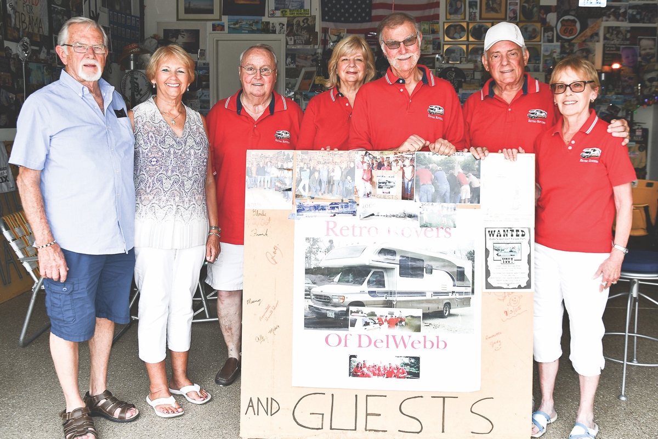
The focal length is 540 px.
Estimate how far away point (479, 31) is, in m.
6.820
